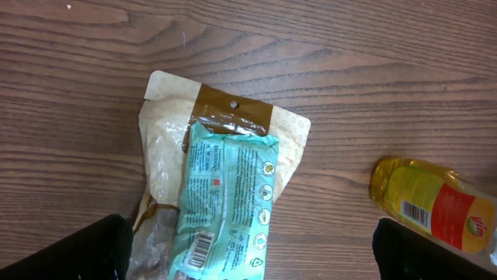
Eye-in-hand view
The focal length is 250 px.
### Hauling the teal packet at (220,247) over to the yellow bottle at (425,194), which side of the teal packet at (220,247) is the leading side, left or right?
Right

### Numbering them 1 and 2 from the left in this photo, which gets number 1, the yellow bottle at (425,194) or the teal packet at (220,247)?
The teal packet

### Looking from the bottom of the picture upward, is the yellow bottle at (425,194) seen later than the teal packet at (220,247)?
Yes

